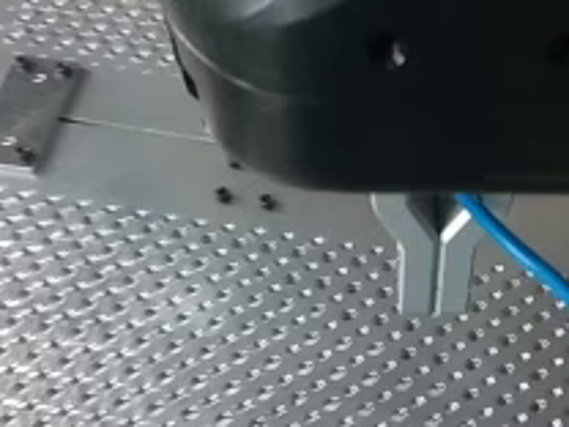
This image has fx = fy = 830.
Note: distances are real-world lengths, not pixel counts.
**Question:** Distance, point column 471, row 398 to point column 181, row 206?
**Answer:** That's roughly 230 millimetres.

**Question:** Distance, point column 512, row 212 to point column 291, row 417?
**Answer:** That's roughly 206 millimetres.

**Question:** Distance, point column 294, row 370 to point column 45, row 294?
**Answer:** That's roughly 165 millimetres.

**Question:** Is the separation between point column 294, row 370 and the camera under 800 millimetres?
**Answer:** Yes

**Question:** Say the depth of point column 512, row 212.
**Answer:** Close to 552 millimetres.

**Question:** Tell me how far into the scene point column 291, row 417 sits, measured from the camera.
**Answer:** Approximately 479 millimetres.

